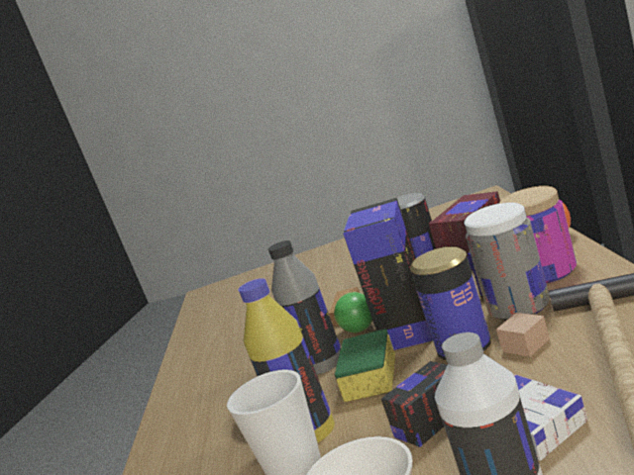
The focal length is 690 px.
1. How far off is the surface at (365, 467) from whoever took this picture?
About 0.652 m
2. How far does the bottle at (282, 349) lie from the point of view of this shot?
About 0.711 m
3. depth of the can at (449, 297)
About 0.766 m
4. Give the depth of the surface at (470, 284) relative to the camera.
About 0.775 m
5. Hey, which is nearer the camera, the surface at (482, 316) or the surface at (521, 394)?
The surface at (521, 394)
